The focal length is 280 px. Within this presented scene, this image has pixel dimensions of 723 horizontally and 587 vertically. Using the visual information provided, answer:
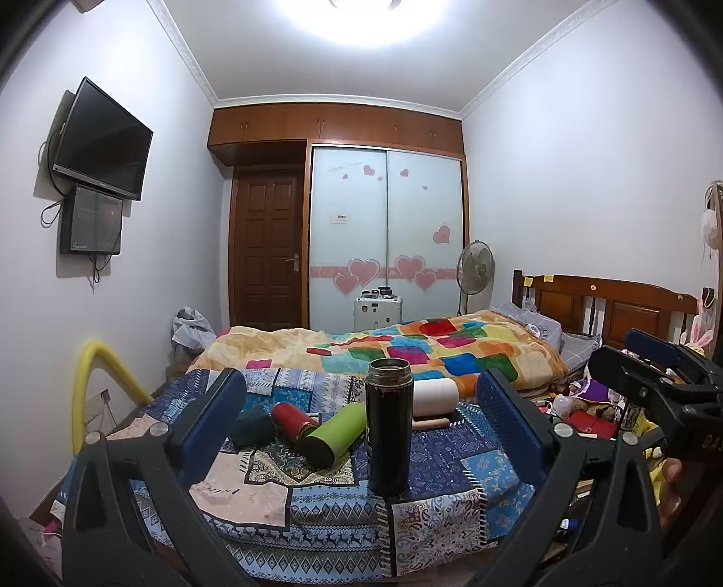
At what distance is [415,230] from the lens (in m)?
2.497

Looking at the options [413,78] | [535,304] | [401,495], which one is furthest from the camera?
[413,78]

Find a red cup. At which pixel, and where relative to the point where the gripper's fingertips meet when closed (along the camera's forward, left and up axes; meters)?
[294, 420], offset (0.336, 0.125, -0.206)

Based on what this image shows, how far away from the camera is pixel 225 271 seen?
113.00 inches

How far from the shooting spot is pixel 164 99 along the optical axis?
1.180 metres

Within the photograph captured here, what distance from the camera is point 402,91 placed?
208.7cm

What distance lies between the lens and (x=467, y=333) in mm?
1289

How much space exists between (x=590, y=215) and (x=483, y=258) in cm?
101.2

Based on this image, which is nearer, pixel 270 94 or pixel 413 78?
pixel 413 78

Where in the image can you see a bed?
(406,352)

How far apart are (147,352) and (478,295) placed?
268.3 cm

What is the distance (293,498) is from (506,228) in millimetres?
2197

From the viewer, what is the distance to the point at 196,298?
221.0 cm

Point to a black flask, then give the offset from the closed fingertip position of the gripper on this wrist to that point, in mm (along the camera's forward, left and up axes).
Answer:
(388,440), offset (193, -35, -160)

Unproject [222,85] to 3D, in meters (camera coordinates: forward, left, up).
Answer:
(1.766, 1.266, 1.871)

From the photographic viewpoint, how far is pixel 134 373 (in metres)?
1.165

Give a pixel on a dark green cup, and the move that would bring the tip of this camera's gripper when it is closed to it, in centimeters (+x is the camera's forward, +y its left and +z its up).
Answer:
(252, 424), offset (30.9, 20.1, -21.0)

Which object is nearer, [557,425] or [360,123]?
[557,425]

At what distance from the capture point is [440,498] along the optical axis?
1.003ft

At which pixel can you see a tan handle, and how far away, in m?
[431,424], 0.517 m

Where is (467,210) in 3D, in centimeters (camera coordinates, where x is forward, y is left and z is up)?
(252.7, -104.7, 79.2)

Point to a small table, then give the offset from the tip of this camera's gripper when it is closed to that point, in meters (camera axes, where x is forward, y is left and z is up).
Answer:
[429, 510], offset (0.157, -0.095, -0.271)

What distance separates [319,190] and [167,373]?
1.969 metres
